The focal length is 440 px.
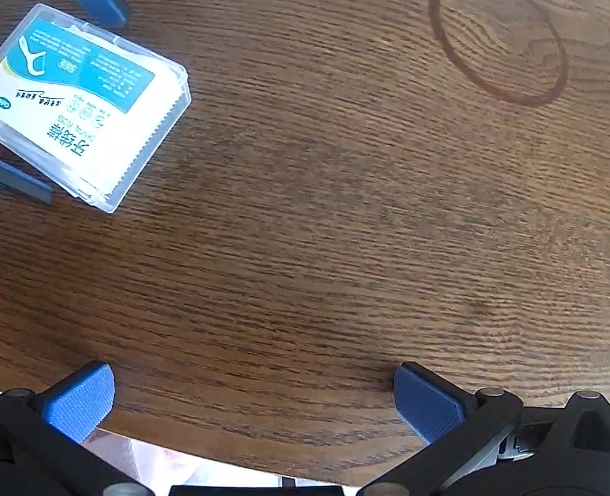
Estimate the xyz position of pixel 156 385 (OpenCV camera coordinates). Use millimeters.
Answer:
(-53, 50, 150)

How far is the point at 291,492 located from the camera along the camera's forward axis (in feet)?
0.185

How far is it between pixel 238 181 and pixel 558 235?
14.0 centimetres

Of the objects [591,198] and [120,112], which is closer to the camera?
[120,112]

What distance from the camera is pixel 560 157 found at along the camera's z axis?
181 mm

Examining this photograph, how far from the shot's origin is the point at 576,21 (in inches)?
7.74

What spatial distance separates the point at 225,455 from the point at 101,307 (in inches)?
2.82

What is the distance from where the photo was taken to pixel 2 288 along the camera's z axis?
0.146m

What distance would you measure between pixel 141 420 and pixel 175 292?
0.050 meters

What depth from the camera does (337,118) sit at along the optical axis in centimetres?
17.0

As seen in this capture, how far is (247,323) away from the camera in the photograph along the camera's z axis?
6.15 inches

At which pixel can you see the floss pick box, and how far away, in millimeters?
(76, 103), 132 millimeters

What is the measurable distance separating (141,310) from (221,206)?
0.048m

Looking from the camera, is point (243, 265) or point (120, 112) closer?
point (120, 112)

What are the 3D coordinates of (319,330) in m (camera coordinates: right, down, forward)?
(0.006, 0.029, 0.159)

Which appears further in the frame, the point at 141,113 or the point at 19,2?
the point at 19,2

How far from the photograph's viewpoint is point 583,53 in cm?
19.3

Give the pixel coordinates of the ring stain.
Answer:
(500, 38)

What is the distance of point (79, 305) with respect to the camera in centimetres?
15.0
